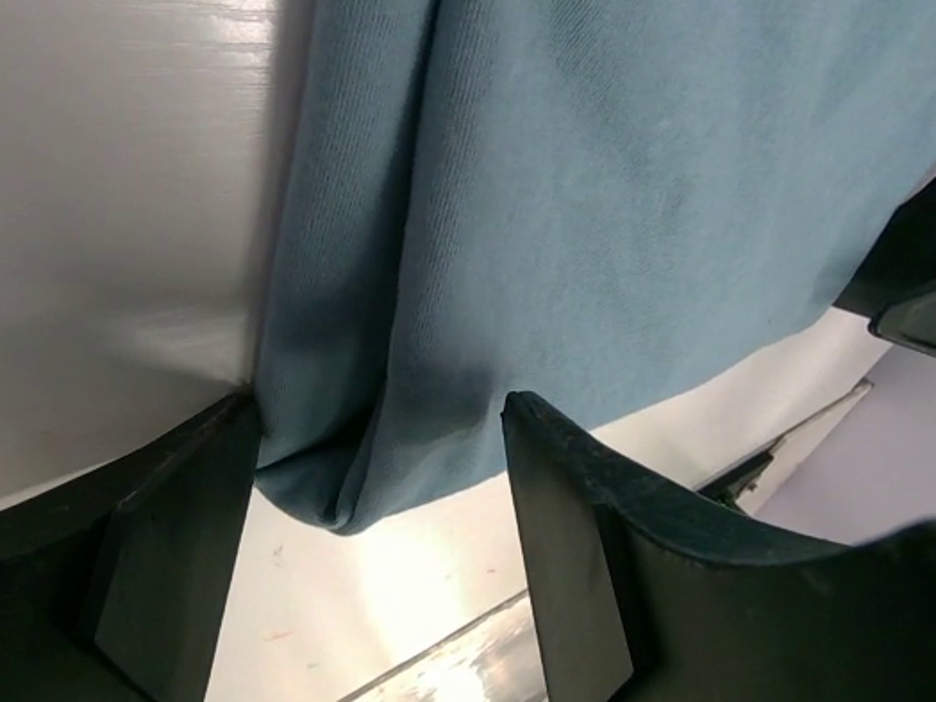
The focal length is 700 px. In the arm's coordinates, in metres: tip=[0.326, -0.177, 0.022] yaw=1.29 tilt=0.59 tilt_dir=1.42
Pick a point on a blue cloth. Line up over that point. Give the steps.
Blue cloth: pixel (620, 120)
Where the gripper would land: (374, 398)
Error right in the picture: about 0.058 m
Error up in the picture: about 0.048 m
Picture right, in the arm's axes = (cos(yaw), sin(yaw)) = (cos(1.29), sin(1.29)) = (0.277, 0.961)
Picture up, in the arm's axes = (-sin(yaw), cos(yaw)) = (-0.961, 0.277)
Move = error right * picture right + error up * picture up = 0.058 * (0.277, 0.961) + 0.048 * (-0.961, 0.277) = (-0.030, 0.069) m
New position = tip + move = (0.326, -0.177) + (-0.030, 0.069) = (0.296, -0.108) m
Distance to move = sqrt((-0.030)^2 + 0.069^2) = 0.075 m
Lined up before moving (within 0.02 m)? 0.075 >= 0.02, so no
